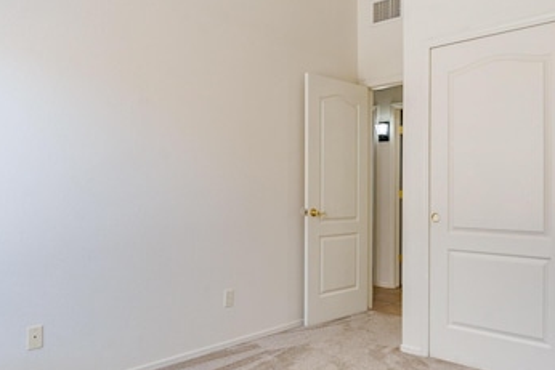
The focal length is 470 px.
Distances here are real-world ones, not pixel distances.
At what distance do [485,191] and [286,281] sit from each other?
1737mm

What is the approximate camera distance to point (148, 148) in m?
3.14

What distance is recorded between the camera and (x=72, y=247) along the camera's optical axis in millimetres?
2859

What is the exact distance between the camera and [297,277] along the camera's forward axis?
3900 millimetres

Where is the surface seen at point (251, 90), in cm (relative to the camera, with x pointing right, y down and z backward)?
(-18, -72, -363)

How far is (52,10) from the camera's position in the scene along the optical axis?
2.79m

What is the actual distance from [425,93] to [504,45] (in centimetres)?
57

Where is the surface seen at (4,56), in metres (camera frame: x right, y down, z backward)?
(-1.42, -0.67, -2.65)

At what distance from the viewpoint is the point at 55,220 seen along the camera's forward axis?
280 centimetres

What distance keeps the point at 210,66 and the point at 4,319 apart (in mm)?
1981

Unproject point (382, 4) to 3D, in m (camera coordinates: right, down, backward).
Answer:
(0.97, -1.64, -4.22)

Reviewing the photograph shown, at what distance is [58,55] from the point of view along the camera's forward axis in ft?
9.22

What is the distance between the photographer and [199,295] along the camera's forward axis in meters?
3.36

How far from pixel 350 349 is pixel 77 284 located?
1811mm

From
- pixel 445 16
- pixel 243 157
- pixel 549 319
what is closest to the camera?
pixel 549 319

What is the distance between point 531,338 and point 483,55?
1.74 metres

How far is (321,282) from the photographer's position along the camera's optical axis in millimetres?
3963

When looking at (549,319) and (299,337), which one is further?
(299,337)

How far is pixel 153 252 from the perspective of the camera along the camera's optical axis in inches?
124

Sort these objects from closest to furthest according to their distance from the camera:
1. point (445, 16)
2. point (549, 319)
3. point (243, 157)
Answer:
point (549, 319) → point (445, 16) → point (243, 157)

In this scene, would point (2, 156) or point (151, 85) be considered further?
point (151, 85)

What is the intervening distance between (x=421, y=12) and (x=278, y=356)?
2539 mm

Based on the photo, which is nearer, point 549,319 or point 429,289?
point 549,319
